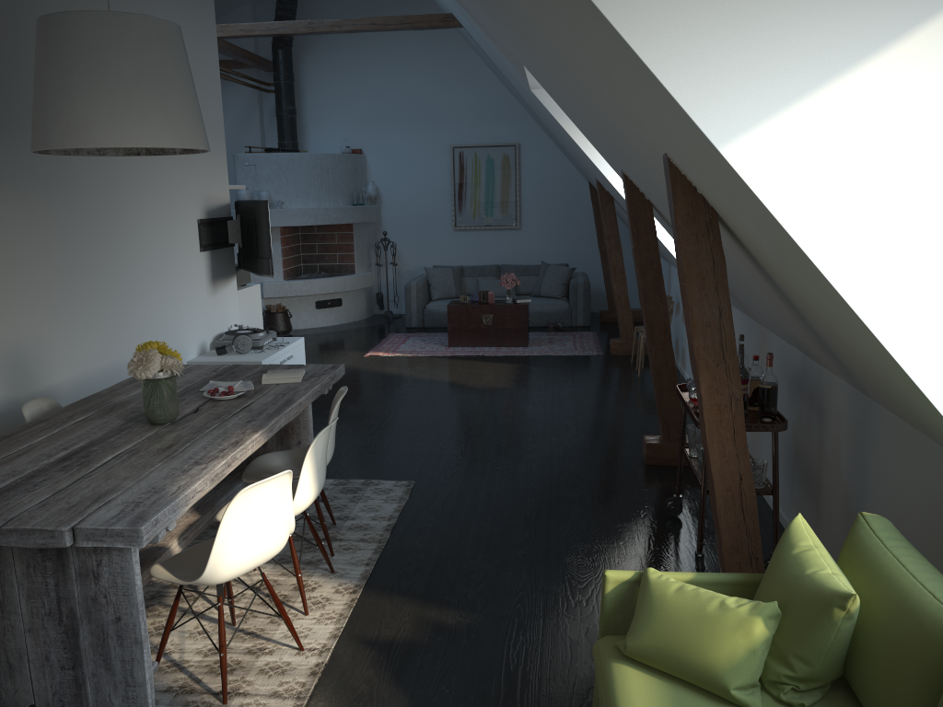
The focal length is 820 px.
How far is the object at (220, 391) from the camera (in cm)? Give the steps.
Edges: (203, 393), (236, 391)
Physical size ≈ 15.9 cm
Size in pixels = √((236 - 203)² + (393 - 391)²) = 33 px
Distance = focal length × physical size / size in pixels = 820 × 15.9 / 33 = 395.1 cm
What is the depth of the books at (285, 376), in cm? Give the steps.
Edges: (261, 377), (304, 375)
Physical size ≈ 23.0 cm
Size in pixels = √((304 - 261)² + (377 - 375)²) = 43 px
Distance = focal length × physical size / size in pixels = 820 × 23.0 / 43 = 438.6 cm
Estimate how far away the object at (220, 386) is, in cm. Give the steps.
Edges: (200, 391), (245, 390)
Physical size ≈ 23.6 cm
Size in pixels = √((245 - 200)² + (391 - 390)²) = 45 px
Distance = focal length × physical size / size in pixels = 820 × 23.6 / 45 = 430.0 cm
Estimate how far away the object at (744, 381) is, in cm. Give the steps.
Edges: (739, 344), (747, 410)
Physical size ≈ 30.8 cm
Size in pixels = √((747 - 739)² + (410 - 344)²) = 66 px
Distance = focal length × physical size / size in pixels = 820 × 30.8 / 66 = 382.7 cm
